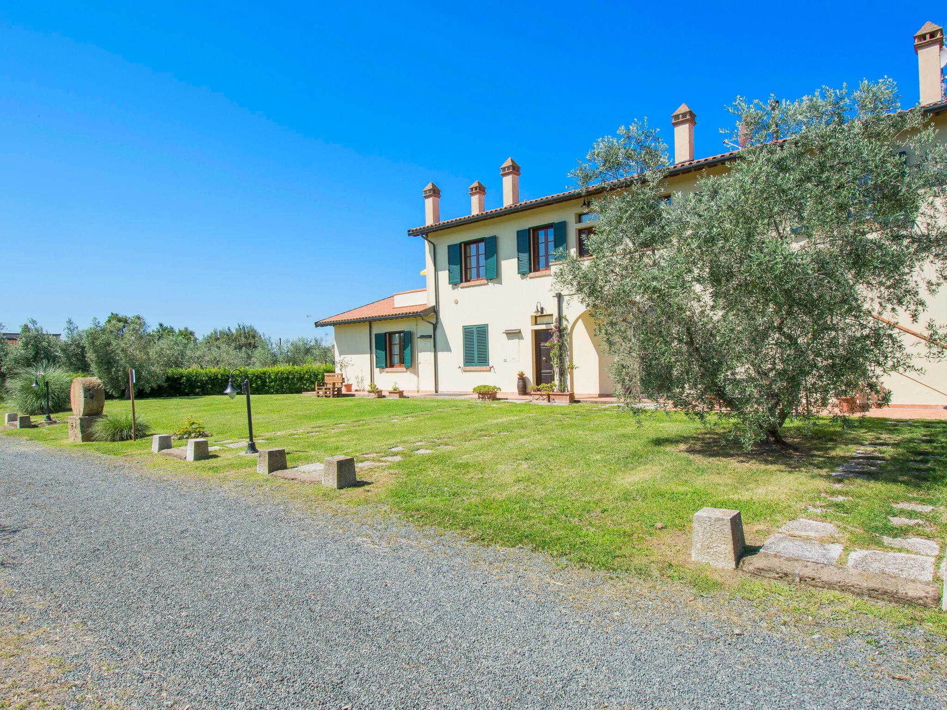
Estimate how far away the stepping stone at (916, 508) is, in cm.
432.0
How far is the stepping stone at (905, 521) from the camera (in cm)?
400.0
